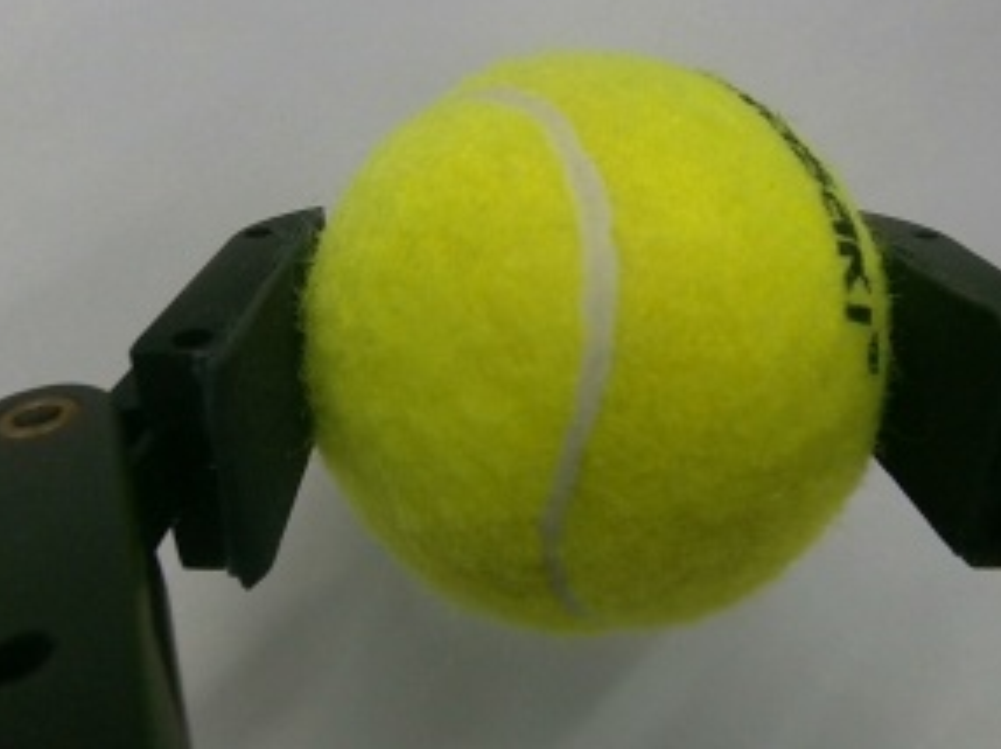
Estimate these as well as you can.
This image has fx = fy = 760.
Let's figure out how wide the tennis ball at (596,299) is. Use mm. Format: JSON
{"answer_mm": 67}
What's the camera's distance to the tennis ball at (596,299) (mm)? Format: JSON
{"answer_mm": 74}
